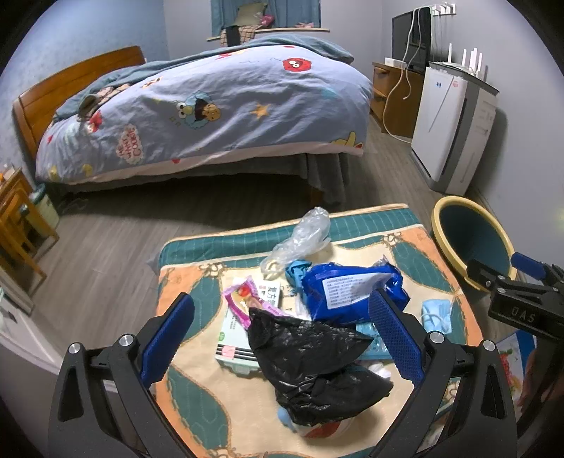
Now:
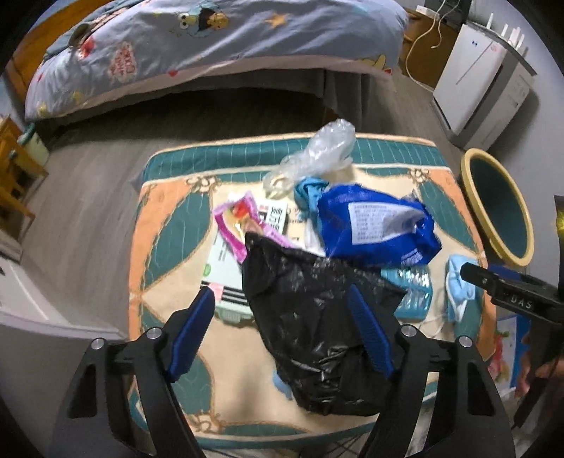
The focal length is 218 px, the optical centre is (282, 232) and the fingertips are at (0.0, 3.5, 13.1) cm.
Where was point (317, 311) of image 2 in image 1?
[300, 356]
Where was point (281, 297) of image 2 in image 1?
[275, 349]
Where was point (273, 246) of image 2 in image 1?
[268, 316]
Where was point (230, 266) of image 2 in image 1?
[239, 333]
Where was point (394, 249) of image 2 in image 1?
[364, 308]
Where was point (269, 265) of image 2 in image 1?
[266, 329]
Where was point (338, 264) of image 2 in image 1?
[317, 325]
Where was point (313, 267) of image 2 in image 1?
[298, 329]
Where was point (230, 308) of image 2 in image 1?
[241, 363]
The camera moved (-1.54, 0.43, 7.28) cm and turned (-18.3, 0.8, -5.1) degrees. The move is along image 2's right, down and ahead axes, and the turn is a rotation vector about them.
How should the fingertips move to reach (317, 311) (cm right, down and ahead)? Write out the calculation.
Match in image 1: (300, 356)
Lens distortion: too large to triangulate
Depth ≈ 12.3 cm
Right of the camera ≈ 2.1 cm
Down from the camera ≈ 4.7 cm
Offset = (right, down, depth) - fingertips = (2.1, 4.7, 12.3) - (0.0, 3.5, 13.1) = (2.1, 1.2, -0.8) cm
Between the fingers? maybe
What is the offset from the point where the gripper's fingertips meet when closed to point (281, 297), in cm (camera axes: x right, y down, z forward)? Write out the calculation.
Match in image 1: (275, 349)
Lens distortion: too large to triangulate
Depth ≈ 12.9 cm
Right of the camera = (x - centre x) · depth / focal length = (281 - 282) · 12.9 / 218 = -0.1 cm
Down from the camera = (y - centre y) · depth / focal length = (297 - 232) · 12.9 / 218 = 3.8 cm
Offset = (right, down, depth) - fingertips = (-0.1, 3.8, 12.9) - (0.0, 3.5, 13.1) = (-0.1, 0.3, -0.2) cm
Between the fingers? yes
